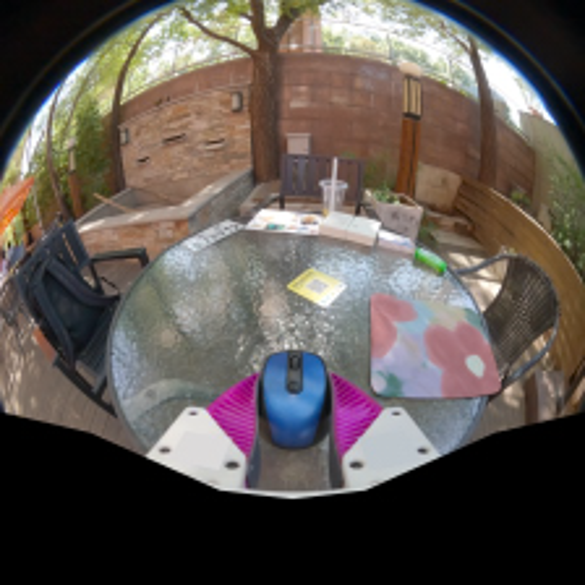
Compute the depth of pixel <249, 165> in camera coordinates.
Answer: 113.4 in.
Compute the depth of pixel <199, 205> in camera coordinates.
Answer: 67.5 in.
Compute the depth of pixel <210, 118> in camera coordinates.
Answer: 94.6 in.
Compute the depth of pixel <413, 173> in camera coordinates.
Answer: 71.7 in.
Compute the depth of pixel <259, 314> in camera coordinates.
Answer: 14.8 in.
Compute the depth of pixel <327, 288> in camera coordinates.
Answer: 16.8 in.
